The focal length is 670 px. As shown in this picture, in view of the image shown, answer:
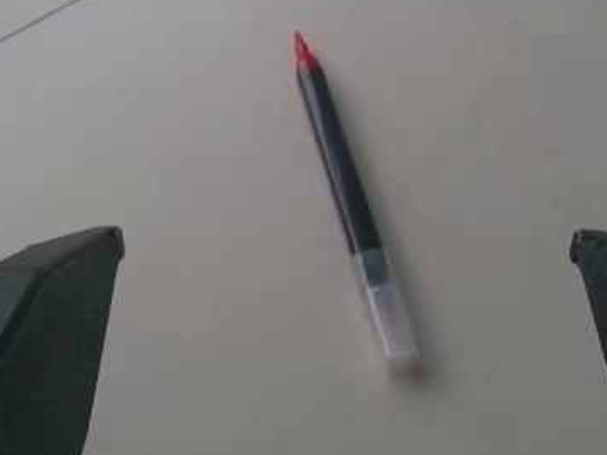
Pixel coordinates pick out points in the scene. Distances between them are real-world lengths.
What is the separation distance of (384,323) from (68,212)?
10.0 cm

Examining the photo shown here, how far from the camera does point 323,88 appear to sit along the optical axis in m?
0.216

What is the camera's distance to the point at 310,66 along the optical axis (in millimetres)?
221

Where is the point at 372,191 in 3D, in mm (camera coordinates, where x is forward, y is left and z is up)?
(198, -20, 11)

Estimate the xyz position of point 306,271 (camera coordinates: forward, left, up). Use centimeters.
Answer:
(18.7, -0.1, -1.2)

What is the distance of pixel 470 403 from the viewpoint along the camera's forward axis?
6.39 inches

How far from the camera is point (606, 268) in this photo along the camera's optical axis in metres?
0.093

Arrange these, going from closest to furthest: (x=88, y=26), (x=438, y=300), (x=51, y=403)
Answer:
(x=51, y=403)
(x=438, y=300)
(x=88, y=26)

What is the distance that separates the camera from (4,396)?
0.064 metres

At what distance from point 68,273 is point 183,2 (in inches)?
7.81

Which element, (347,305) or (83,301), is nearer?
(83,301)

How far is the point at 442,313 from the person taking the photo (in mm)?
177

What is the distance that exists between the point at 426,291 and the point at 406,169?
0.133 ft

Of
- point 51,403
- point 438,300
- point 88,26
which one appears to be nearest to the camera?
point 51,403

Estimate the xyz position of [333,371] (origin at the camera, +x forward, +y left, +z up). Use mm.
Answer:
(170, -8, -36)

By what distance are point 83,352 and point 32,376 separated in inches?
0.67

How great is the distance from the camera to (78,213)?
7.88 inches

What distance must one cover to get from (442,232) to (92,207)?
10.4 cm

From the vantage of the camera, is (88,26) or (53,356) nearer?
(53,356)

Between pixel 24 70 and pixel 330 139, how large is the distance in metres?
0.119

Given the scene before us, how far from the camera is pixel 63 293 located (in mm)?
79

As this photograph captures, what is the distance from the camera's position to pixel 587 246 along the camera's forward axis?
0.317ft
